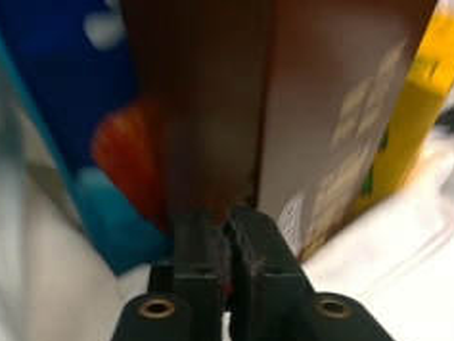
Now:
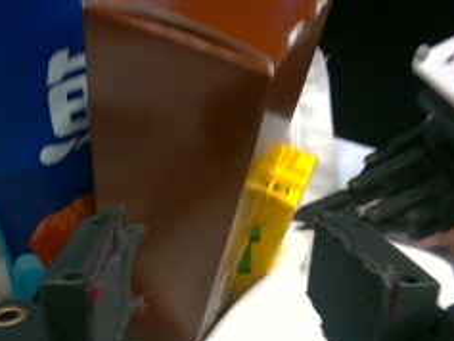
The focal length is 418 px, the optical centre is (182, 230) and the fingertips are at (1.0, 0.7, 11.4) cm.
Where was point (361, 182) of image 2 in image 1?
out of view
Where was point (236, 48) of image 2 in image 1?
out of view
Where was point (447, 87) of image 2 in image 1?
out of view
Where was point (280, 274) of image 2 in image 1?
[408, 197]
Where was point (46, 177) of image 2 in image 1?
[98, 63]
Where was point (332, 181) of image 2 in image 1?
out of view
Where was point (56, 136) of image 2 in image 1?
[105, 5]
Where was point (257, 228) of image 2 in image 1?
[385, 130]
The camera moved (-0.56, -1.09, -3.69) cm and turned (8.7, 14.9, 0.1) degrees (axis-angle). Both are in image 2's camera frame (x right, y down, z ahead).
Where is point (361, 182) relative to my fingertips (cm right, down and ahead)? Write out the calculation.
Match in image 1: out of view, so can't triangulate
Estimated depth ≈ 27.1 cm
Right of the camera = (x - centre x) · depth / focal length = (361 - 182) · 27.1 / 418 = 11.6 cm
Down from the camera = (y - centre y) · depth / focal length = (182 - 230) · 27.1 / 418 = -3.1 cm
From the fingertips = (right, down, depth) - fingertips = (11.6, -3.1, 27.1) - (1.0, 0.7, 11.4) = (10.6, -3.8, 15.7) cm
Between the fingers? no
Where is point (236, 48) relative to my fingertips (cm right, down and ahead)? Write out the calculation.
Match in image 1: out of view, so can't triangulate
Estimated depth ≈ 9.7 cm
Right of the camera = (x - centre x) · depth / focal length = (236 - 182) · 9.7 / 418 = 1.3 cm
Down from the camera = (y - centre y) · depth / focal length = (48 - 230) · 9.7 / 418 = -4.2 cm
From the fingertips = (right, down, depth) - fingertips = (1.3, -4.2, 9.7) - (1.0, 0.7, 11.4) = (0.3, -4.9, -1.7) cm
Between the fingers? no
